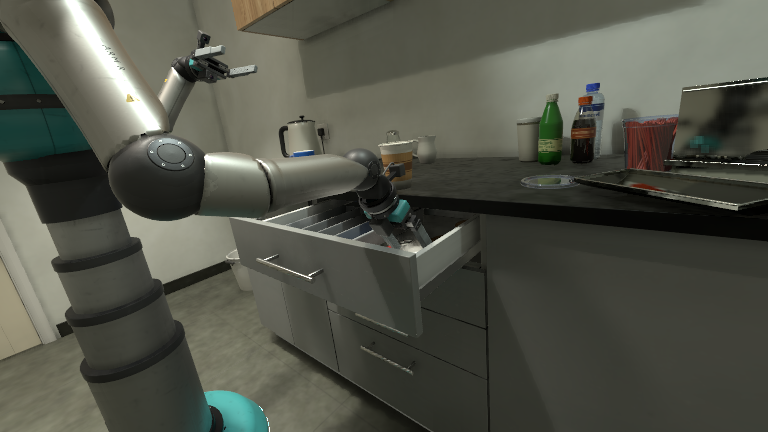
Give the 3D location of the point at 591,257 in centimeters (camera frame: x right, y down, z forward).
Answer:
(35.7, 7.1, 54.1)

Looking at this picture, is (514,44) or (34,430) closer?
(514,44)

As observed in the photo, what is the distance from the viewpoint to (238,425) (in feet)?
2.323

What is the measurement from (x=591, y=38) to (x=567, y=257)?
2.343 feet

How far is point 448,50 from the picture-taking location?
1164 millimetres

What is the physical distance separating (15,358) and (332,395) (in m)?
1.893

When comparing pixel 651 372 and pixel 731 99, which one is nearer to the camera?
pixel 731 99

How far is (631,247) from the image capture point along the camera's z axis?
50.0cm

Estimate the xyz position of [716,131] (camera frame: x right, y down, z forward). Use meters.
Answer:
(0.534, -0.136, 0.505)

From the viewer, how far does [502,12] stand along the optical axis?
1.017 m

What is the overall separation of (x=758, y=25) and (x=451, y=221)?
0.809 meters

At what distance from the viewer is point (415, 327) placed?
0.493m

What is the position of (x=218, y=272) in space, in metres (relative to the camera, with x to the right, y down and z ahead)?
(-1.344, 0.459, 2.552)

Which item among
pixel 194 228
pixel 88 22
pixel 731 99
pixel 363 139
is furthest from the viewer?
pixel 194 228

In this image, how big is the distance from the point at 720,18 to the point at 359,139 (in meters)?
1.242

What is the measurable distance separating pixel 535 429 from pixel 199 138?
2617 mm

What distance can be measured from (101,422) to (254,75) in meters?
1.901

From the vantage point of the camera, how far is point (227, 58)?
2.155 metres

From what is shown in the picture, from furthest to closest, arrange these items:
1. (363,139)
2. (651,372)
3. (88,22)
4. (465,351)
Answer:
(363,139), (465,351), (651,372), (88,22)

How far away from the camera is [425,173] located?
0.976 m

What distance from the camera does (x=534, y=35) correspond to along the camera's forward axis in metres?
0.979

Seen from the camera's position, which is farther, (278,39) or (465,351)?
(278,39)

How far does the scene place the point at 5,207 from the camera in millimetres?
1684
